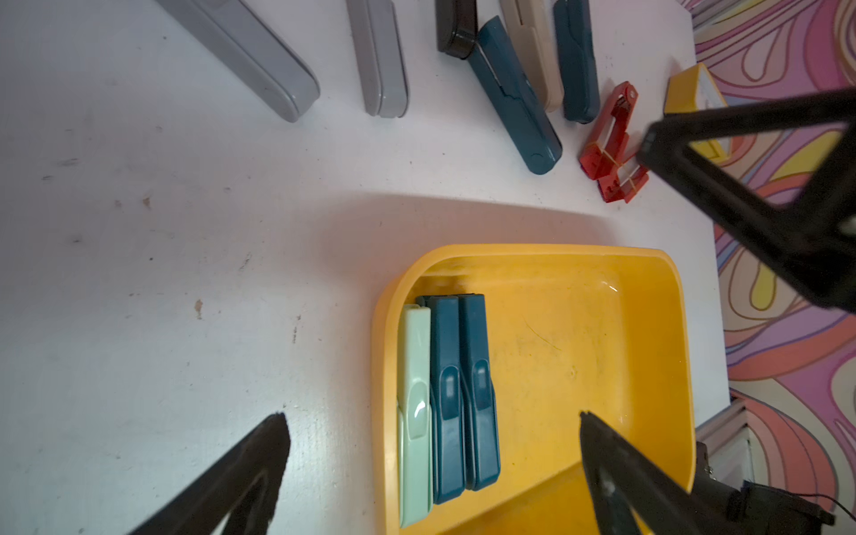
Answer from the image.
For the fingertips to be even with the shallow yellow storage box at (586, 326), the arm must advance 22 centimetres.
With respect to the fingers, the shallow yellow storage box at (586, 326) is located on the right.
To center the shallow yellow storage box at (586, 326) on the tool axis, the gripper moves 18 centimetres right and 13 centimetres down.
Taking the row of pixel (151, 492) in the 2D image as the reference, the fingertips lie above it.
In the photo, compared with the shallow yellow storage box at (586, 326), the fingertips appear lower.
